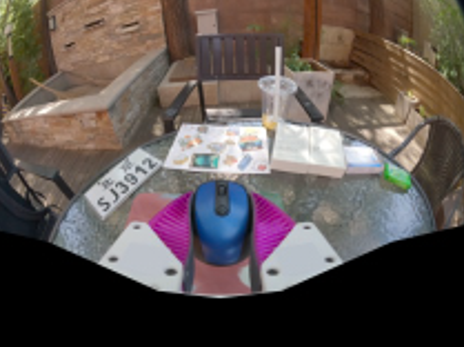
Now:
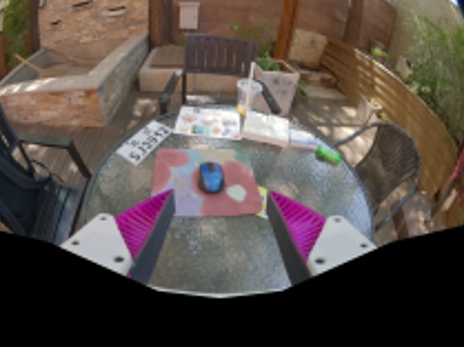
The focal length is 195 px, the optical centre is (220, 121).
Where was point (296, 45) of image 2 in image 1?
[324, 43]
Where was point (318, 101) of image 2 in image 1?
[355, 101]
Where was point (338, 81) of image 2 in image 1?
[371, 77]
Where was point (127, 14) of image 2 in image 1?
[142, 29]
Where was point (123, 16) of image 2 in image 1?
[137, 32]
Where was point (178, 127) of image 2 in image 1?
[171, 158]
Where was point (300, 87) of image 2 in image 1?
[335, 88]
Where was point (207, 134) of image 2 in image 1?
[215, 167]
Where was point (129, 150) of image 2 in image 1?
[99, 193]
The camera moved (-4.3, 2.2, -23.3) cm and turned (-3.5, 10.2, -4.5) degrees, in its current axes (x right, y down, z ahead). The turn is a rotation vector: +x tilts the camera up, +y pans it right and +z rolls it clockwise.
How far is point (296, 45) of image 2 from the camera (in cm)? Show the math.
Same point in image 1: (324, 43)
Lens distortion: too large to triangulate
Estimated depth ≈ 317.4 cm
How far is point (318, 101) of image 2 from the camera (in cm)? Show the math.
Same point in image 1: (355, 101)
Lens distortion: too large to triangulate
Estimated depth ≈ 253.6 cm
